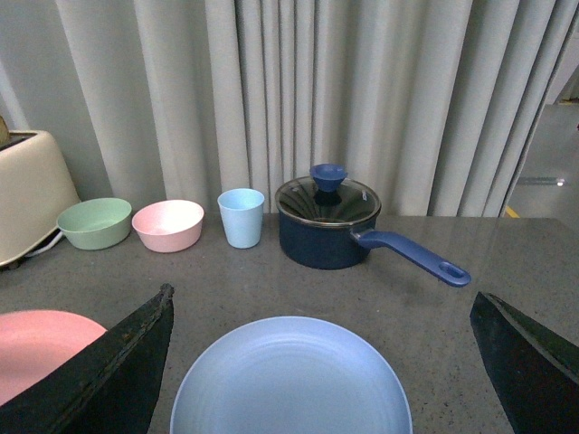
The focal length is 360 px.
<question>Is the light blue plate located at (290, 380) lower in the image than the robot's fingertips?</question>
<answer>Yes.</answer>
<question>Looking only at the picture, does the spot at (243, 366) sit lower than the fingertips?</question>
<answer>Yes.</answer>
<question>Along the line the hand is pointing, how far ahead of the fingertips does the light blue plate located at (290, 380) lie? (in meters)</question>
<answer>0.172 m.</answer>
